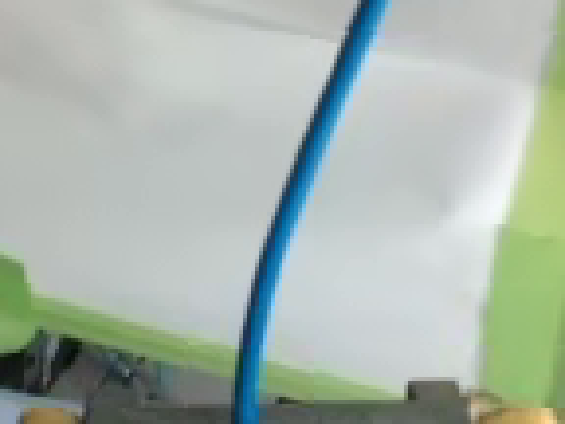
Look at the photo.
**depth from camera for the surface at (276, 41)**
Roughly 447 mm.

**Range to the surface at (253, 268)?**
Roughly 529 mm.

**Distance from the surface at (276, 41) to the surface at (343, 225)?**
Roughly 87 mm.

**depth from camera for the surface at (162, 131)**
Roughly 503 mm.

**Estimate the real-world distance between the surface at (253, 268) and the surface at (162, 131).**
Roughly 75 mm.

